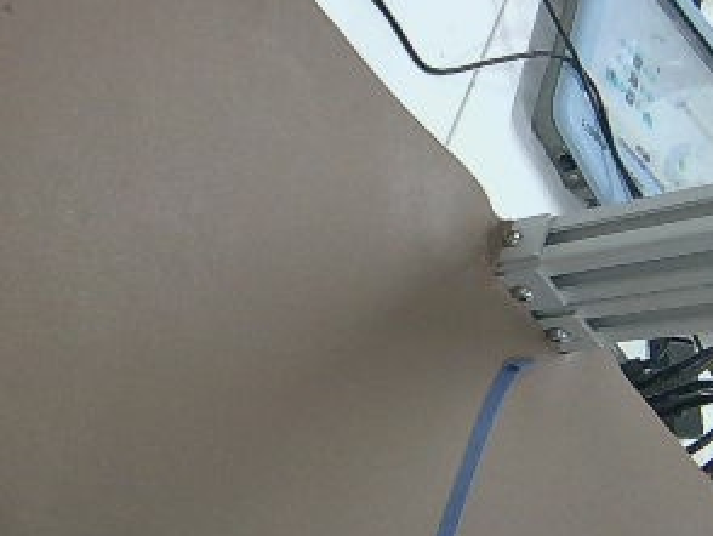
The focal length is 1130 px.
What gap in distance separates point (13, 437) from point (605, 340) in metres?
0.301

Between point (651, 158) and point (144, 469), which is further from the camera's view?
point (651, 158)

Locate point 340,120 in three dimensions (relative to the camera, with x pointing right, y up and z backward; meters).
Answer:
(-0.007, 0.062, -0.476)

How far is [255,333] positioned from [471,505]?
0.141 meters

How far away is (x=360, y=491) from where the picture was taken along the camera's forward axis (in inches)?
17.75

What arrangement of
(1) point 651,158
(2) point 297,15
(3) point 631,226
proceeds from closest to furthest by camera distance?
(2) point 297,15, (3) point 631,226, (1) point 651,158

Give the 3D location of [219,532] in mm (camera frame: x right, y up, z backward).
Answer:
(-48, -93, -393)

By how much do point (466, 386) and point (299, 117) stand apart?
144mm

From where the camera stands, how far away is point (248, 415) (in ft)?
1.355

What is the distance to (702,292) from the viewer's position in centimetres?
49.6

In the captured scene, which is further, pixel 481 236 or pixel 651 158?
pixel 651 158

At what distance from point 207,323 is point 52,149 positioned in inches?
3.37

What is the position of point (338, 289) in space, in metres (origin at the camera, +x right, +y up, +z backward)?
(-0.008, -0.009, -0.459)

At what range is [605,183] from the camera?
787 millimetres

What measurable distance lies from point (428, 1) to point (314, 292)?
331 millimetres

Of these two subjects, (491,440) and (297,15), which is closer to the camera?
(297,15)

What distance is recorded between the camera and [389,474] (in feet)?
1.525

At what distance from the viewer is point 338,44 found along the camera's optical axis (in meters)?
0.482

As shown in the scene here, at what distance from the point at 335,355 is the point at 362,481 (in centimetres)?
5.1

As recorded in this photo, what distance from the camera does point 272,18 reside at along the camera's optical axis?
1.491ft

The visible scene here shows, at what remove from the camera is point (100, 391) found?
36.6cm

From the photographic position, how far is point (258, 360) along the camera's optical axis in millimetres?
421

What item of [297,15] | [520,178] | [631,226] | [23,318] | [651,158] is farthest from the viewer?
[651,158]
